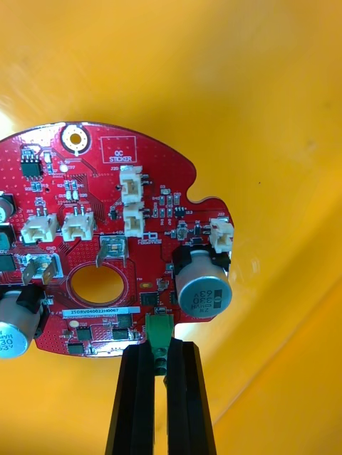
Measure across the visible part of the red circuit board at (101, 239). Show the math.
Real size ≈ 6.7 cm
Endpoints: (16, 239), (208, 239)
Apparent size = 208 − 16 = 192 px
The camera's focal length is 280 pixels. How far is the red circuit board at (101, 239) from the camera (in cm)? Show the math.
Depth = focal length × real size / apparent size = 280 × 6.7 / 192 = 9.8 cm
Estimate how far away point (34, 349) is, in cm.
13.1
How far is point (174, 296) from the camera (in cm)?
11.0
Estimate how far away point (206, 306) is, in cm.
9.4
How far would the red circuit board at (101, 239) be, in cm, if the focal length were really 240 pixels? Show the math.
Depth = focal length × real size / apparent size = 240 × 6.7 / 192 = 8.4 cm
